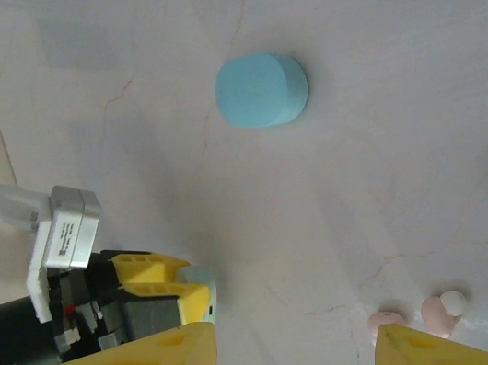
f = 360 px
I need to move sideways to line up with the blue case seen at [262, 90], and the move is 1.8 cm to the left.
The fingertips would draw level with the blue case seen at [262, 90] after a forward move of 13.8 cm.
